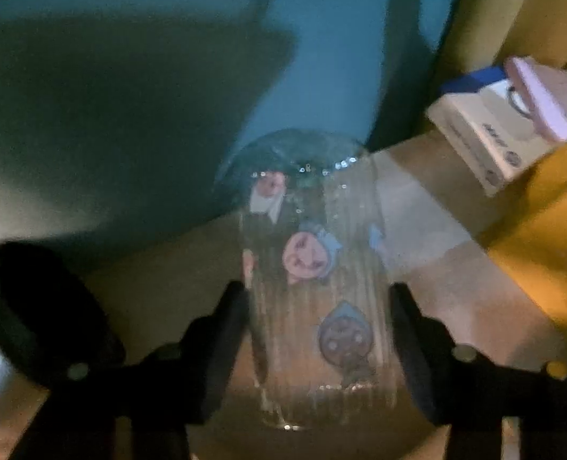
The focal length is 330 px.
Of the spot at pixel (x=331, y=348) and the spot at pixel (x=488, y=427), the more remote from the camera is the spot at pixel (x=331, y=348).
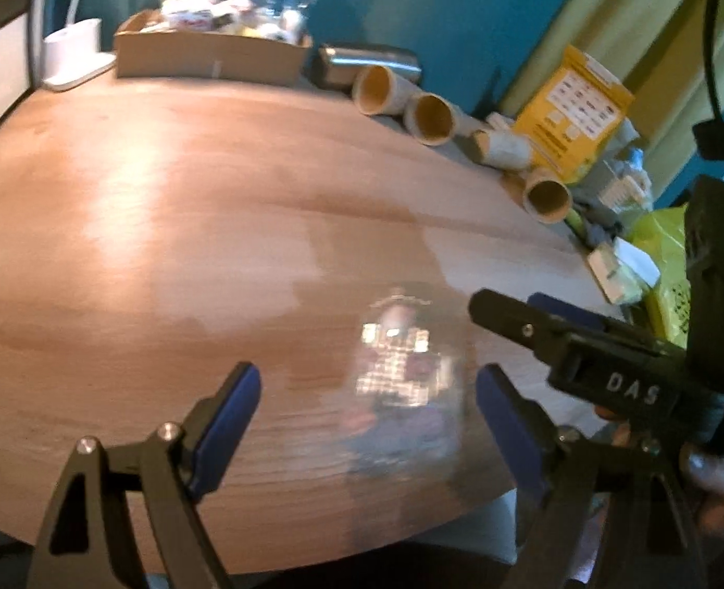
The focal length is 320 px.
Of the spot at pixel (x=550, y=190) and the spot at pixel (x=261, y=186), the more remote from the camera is the spot at pixel (x=550, y=190).
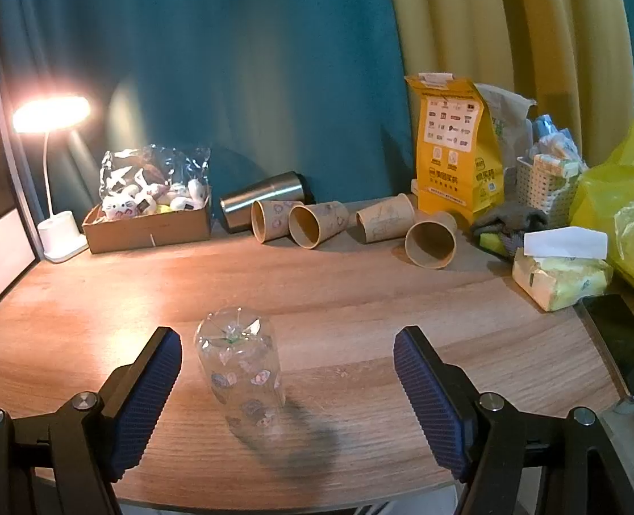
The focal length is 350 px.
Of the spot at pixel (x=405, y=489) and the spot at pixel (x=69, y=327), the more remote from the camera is the spot at pixel (x=69, y=327).
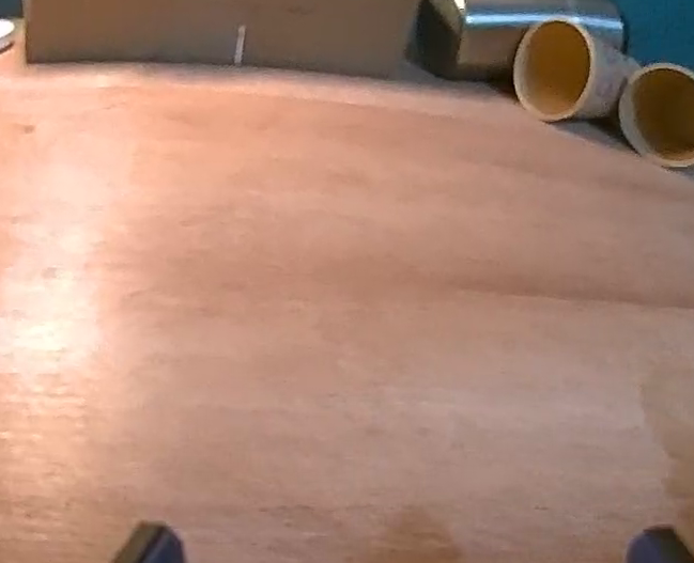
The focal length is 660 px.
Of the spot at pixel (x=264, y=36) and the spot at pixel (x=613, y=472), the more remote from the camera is the spot at pixel (x=264, y=36).
